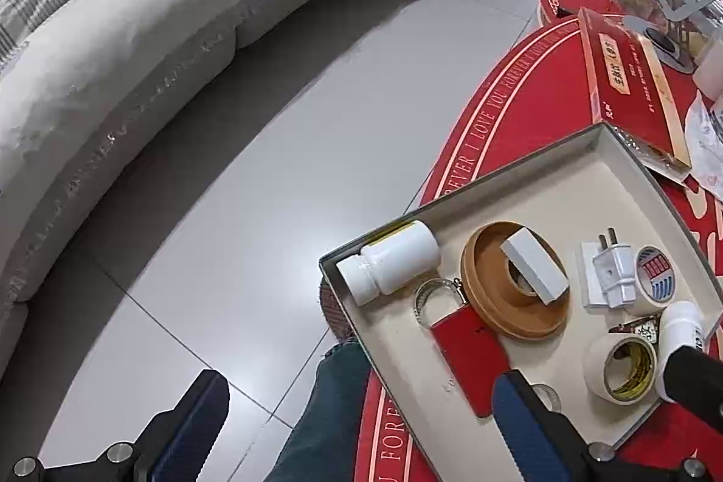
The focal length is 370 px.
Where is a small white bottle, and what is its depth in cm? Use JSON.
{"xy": [390, 261], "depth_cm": 22.3}
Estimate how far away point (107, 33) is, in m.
0.437
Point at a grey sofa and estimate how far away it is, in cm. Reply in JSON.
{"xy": [65, 103], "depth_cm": 42.8}
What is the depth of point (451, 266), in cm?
25.3
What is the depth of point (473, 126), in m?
0.302
